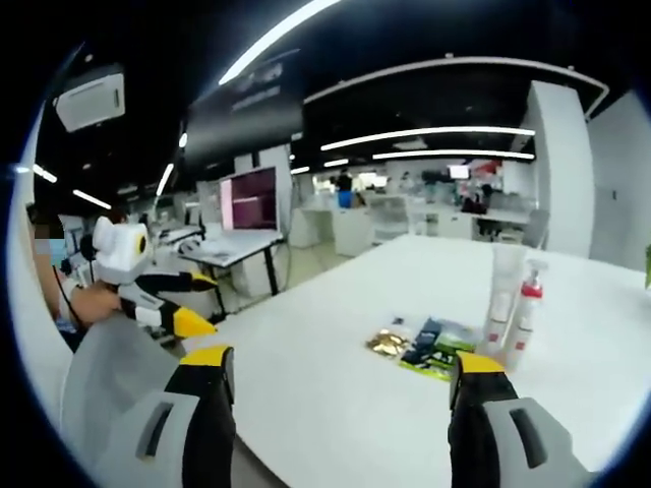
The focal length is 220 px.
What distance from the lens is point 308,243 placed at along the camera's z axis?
383.0 centimetres

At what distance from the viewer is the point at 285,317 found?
468 mm

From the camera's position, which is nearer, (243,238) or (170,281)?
(170,281)

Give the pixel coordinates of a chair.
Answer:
(111, 376)

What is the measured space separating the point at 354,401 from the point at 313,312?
0.867 ft

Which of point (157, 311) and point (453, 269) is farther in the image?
point (453, 269)

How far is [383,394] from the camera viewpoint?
9.79 inches

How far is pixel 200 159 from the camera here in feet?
2.206

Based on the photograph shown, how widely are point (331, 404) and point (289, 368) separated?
0.335 feet

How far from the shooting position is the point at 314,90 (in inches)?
105.88

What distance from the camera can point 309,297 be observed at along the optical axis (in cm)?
56.1

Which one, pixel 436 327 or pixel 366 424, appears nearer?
pixel 366 424

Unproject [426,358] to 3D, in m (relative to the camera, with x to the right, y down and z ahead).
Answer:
(0.144, 0.171, 0.302)

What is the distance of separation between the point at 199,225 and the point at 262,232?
856 millimetres

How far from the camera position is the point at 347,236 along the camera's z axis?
3.130 metres

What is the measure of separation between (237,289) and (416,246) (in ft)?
6.169

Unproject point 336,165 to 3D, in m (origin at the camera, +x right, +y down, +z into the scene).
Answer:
(-0.062, -2.119, 4.828)

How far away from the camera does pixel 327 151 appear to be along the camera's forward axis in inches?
186.50
